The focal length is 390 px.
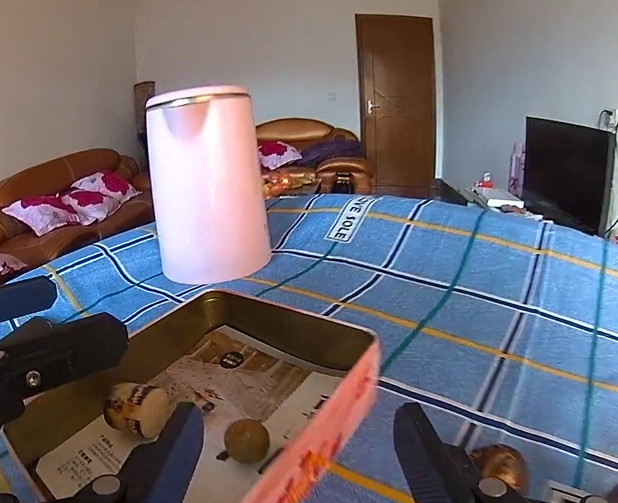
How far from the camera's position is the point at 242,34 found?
3815 millimetres

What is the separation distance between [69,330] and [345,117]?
435.3 centimetres

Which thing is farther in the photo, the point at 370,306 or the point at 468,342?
the point at 370,306

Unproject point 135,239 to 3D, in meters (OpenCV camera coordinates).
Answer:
(-0.237, -0.022, 0.493)

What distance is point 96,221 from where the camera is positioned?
223.7 centimetres

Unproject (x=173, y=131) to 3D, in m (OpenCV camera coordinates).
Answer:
(-0.136, -0.126, 0.365)

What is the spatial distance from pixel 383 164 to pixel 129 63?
3217mm

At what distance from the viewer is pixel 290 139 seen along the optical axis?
146.38 inches

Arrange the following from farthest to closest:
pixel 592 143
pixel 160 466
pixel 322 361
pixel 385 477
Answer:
pixel 592 143 > pixel 322 361 > pixel 385 477 > pixel 160 466

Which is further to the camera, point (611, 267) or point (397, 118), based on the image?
point (397, 118)

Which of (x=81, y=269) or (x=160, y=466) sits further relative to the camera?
(x=81, y=269)

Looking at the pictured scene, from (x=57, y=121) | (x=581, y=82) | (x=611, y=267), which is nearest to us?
(x=611, y=267)

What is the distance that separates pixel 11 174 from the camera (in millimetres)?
2313

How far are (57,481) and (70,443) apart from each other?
0.033 metres

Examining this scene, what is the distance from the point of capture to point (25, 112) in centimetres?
240.0

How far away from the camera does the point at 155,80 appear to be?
157.90 inches

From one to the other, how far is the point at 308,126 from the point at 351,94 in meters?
0.750

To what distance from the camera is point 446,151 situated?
13.310 feet

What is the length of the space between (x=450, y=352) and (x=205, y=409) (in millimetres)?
187

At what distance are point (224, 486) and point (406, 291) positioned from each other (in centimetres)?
26.0

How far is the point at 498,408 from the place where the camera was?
0.216m

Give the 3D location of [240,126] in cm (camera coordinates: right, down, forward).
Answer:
(-7.1, -13.6, 39.3)

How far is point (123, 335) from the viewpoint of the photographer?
11.2 centimetres
